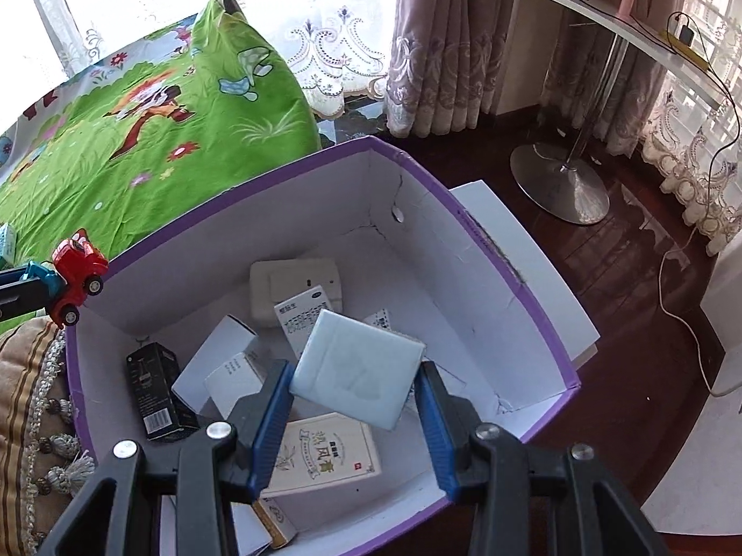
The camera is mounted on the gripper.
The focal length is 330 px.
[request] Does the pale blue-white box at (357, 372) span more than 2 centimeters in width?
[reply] Yes.
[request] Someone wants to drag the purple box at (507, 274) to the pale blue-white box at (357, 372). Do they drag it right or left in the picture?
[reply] Left.
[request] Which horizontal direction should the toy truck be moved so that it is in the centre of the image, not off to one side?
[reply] Right.
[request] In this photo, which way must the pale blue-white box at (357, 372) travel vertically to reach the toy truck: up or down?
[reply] Up.
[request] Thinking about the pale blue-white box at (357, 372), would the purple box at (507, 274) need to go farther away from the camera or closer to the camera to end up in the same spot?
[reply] Closer.
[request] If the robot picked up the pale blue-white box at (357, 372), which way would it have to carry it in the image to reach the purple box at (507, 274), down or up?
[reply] Up.
